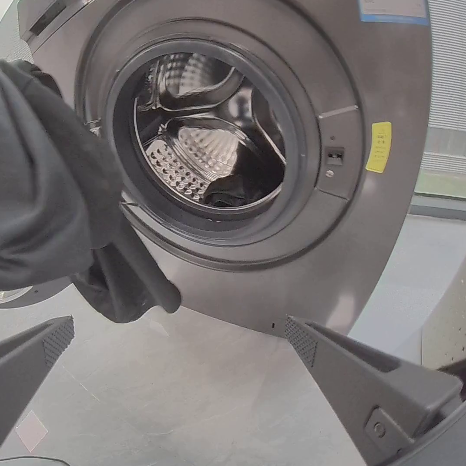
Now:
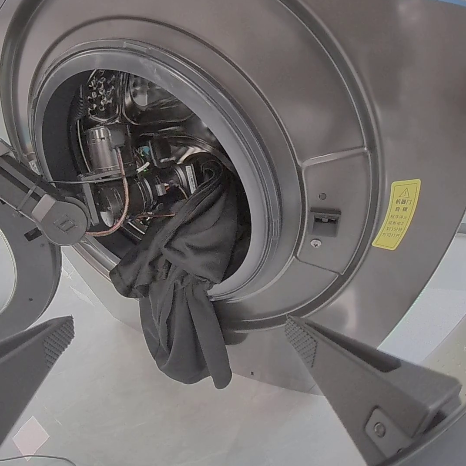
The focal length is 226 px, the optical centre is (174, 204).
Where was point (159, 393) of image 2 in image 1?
[185, 353]
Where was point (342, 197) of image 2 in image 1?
[344, 139]
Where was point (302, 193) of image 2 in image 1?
[319, 137]
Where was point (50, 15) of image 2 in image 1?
[143, 9]
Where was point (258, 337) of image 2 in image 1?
[284, 276]
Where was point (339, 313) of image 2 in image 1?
[350, 236]
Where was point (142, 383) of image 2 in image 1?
[169, 344]
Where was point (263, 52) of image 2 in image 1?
[296, 49]
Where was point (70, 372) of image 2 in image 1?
[97, 339]
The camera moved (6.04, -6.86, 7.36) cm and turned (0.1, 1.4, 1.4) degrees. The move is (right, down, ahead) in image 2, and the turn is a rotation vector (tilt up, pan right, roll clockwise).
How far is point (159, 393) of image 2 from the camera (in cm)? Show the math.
Match in image 1: (185, 353)
Lens distortion: too large to triangulate
Depth by eye ≈ 43.0 cm
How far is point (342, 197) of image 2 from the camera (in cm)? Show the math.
Match in image 1: (344, 139)
Lens distortion: too large to triangulate
Depth by eye ≈ 12.6 cm
